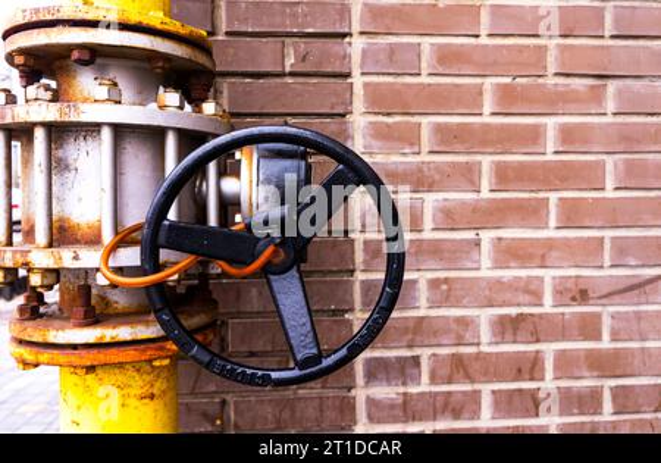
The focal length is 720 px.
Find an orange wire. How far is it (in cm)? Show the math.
Location: (177, 266)
Opposite edges: (100, 265), (276, 256)
Size in pixels = sqrt((276 - 100)^2 + (265 - 256)^2) = 176 px
Physical size ≈ 27.4 cm
Depth = focal length * physical size / size in pixels = 720 * 27.4 / 176 = 112.1 cm
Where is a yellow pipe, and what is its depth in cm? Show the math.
Location: (119, 399)
Opposite edges: (60, 402), (175, 394)
Size in pixels = sqrt((175 - 60)^2 + (402 - 394)^2) = 115 px
Physical size ≈ 19.7 cm
Depth = focal length * physical size / size in pixels = 720 * 19.7 / 115 = 123.3 cm
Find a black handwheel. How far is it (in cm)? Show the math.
Location: (273, 274)
Opposite edges: (182, 162), (359, 353)
Size in pixels = sqrt((359 - 182)^2 + (353 - 162)^2) = 260 px
Physical size ≈ 40.9 cm
Depth = focal length * physical size / size in pixels = 720 * 40.9 / 260 = 113.3 cm
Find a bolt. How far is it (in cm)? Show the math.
Location: (82, 309)
Opposite edges: (81, 327), (85, 284)
Size in pixels = sqrt((85 - 81)^2 + (327 - 284)^2) = 43 px
Physical size ≈ 6.9 cm
Depth = focal length * physical size / size in pixels = 720 * 6.9 / 43 = 115.5 cm
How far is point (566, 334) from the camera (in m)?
1.649
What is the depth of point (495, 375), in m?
1.643
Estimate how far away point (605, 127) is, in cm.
163.9
